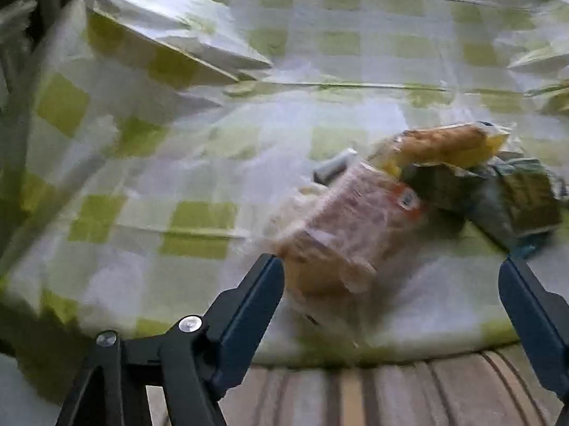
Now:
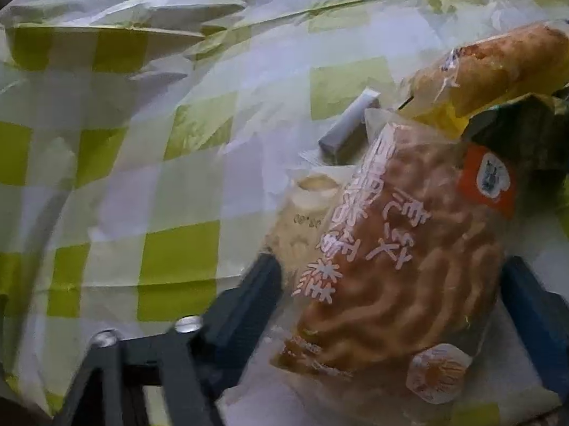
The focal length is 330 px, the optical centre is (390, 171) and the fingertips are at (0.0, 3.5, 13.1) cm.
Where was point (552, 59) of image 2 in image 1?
[467, 146]
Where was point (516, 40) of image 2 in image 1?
[446, 131]
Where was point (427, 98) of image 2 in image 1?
[382, 155]
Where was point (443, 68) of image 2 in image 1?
[394, 140]
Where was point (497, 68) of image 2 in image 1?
[427, 146]
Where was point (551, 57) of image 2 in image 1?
[467, 145]
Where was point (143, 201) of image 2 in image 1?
[178, 181]
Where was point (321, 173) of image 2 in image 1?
[314, 186]
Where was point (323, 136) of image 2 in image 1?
[316, 168]
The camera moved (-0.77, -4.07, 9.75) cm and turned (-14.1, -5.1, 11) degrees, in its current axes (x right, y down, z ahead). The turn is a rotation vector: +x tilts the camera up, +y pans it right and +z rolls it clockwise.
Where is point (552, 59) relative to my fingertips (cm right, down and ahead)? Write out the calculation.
Same point in image 1: (467, 146)
Lens distortion: too large to triangulate
Estimated depth: about 14.8 cm
Right of the camera: about 8.4 cm
Down from the camera: about -5.8 cm
From the fingertips = (right, down, depth) - fingertips = (8.4, -5.8, 14.8) - (0.0, 3.5, 13.1) = (8.4, -9.3, 1.7) cm
Between the fingers? no
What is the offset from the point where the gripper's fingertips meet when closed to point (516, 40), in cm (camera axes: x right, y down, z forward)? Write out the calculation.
Same point in image 1: (446, 131)
Lens distortion: too large to triangulate
Estimated depth: about 14.8 cm
Right of the camera: about 6.4 cm
Down from the camera: about -6.6 cm
From the fingertips = (right, down, depth) - fingertips = (6.4, -6.6, 14.8) - (0.0, 3.5, 13.1) = (6.4, -10.1, 1.7) cm
Between the fingers? no
